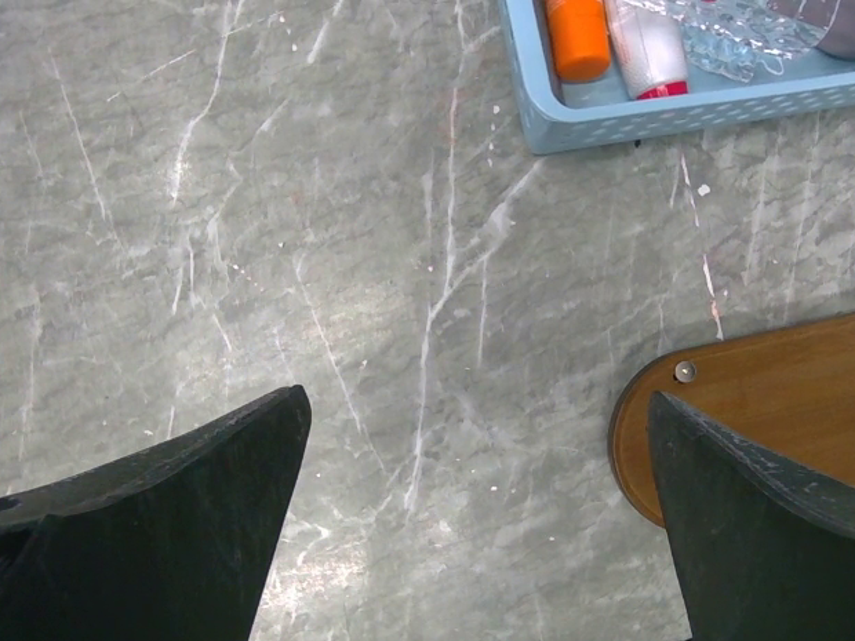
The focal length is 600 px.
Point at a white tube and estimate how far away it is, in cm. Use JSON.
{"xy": [644, 31], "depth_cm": 30.8}
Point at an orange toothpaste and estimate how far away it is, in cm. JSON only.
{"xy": [579, 42], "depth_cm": 30.5}
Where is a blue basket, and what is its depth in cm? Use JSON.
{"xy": [575, 116], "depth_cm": 24.9}
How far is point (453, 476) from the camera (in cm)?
32.8
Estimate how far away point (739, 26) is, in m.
0.345
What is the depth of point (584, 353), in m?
0.337
